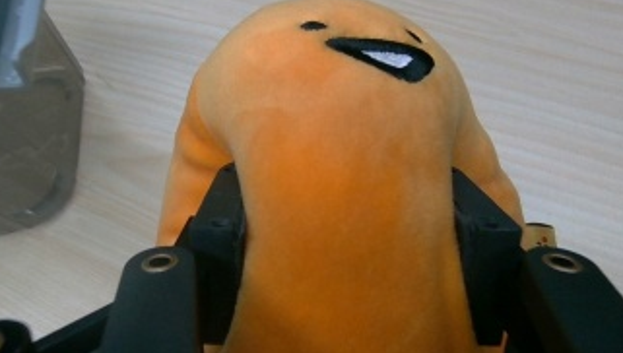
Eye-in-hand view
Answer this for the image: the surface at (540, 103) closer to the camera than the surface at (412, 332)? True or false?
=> False.
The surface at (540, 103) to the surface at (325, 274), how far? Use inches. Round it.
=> 9 inches.
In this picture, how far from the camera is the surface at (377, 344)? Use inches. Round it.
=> 3 inches.
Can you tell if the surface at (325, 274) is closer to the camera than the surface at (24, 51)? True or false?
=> True.
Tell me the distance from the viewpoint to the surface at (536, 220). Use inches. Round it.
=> 9 inches.
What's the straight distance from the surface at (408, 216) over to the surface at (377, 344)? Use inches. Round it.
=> 1 inch.
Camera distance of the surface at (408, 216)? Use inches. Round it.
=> 3 inches.
